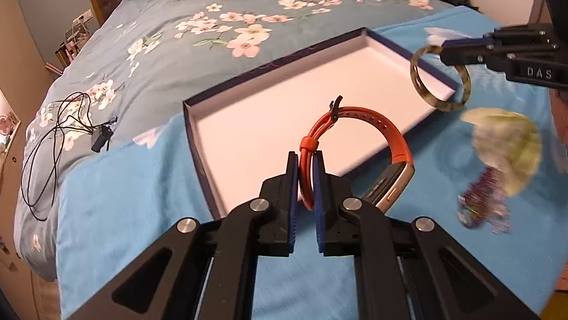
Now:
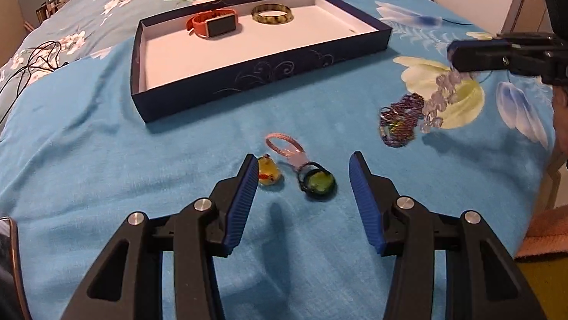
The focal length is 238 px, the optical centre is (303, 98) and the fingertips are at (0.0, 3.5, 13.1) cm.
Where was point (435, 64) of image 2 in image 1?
[498, 113]
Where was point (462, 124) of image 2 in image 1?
[523, 183]
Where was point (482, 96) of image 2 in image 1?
[539, 142]
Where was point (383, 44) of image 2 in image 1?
[451, 99]
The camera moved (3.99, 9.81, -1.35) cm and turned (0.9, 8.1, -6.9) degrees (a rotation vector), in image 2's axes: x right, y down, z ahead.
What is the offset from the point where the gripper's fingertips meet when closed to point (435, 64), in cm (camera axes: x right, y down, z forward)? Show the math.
Same point in image 1: (498, 113)
Lens distortion: too large to triangulate
Estimated depth ~ 28.4 cm
Right of the camera ~ 18.0 cm
Down from the camera ~ -4.6 cm
Offset = (right, down, depth) - fingertips = (18.0, -4.6, 28.4) - (0.0, 3.5, 13.1) = (18.0, -8.1, 15.3) cm
Between the fingers? no
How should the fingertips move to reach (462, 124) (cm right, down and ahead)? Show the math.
Same point in image 1: (523, 183)
Lens distortion: too large to triangulate
Estimated depth ~ 20.2 cm
Right of the camera ~ 16.3 cm
Down from the camera ~ 2.7 cm
Offset = (right, down, depth) - fingertips = (16.3, 2.7, 20.2) - (0.0, 3.5, 13.1) = (16.3, -0.8, 7.1) cm
Between the fingers? no
